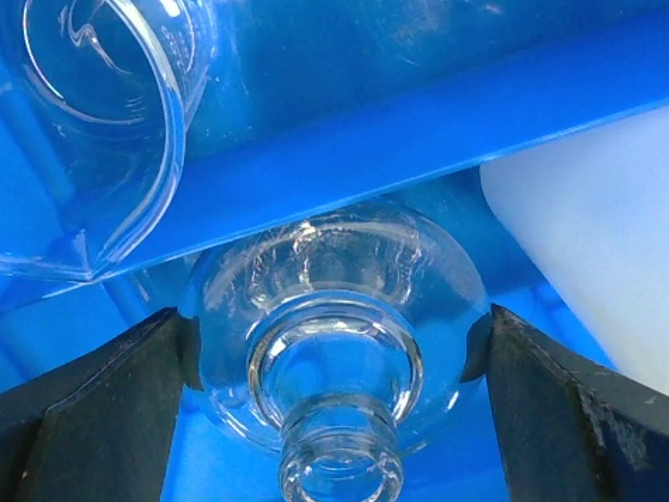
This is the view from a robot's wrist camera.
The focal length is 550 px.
(1) I'm about to grab the round-bottomed flask at (338, 317). How wide is it? A rough figure will do.
Solution: 62 mm
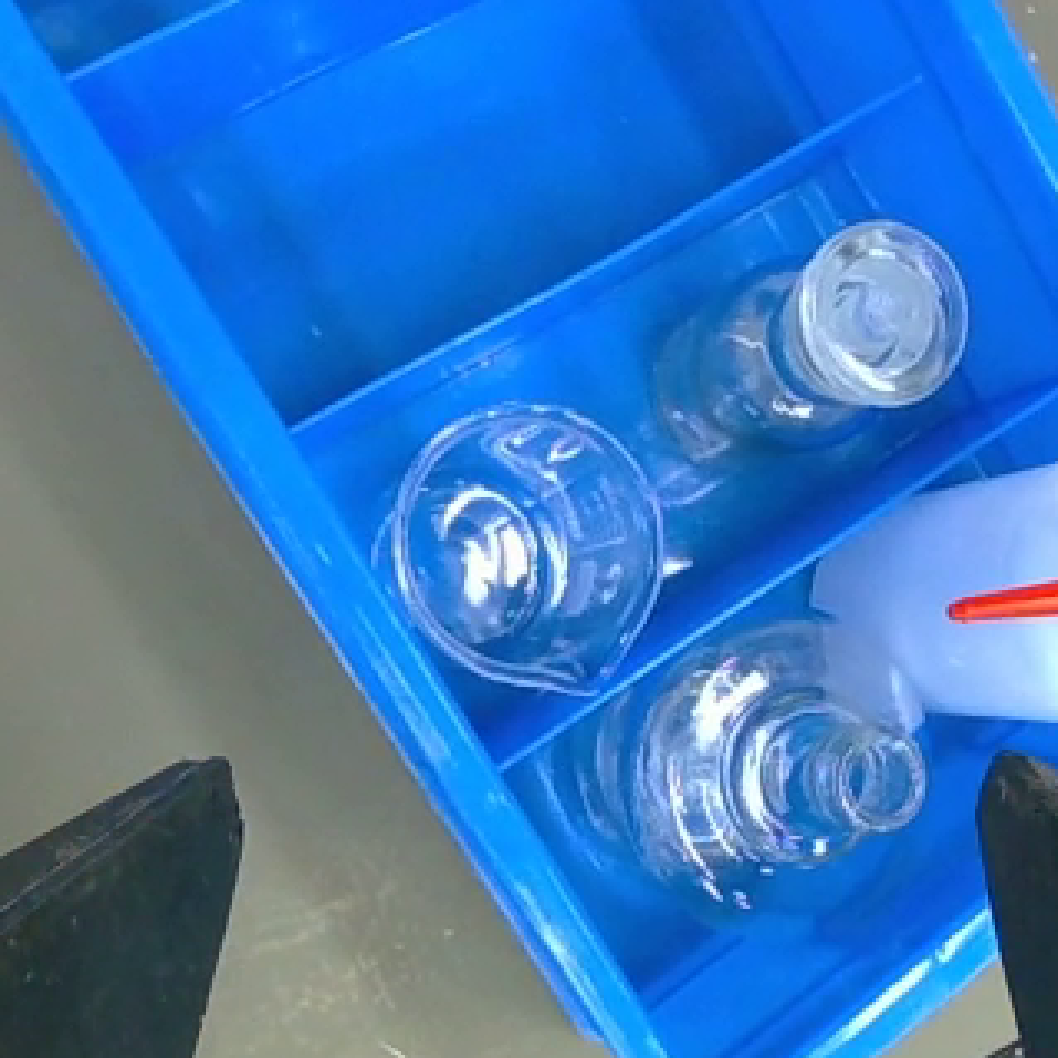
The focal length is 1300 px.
(2) I'm about to grab the small flask at (837, 339). How wide is it? A rough figure will do.
Solution: 40 mm
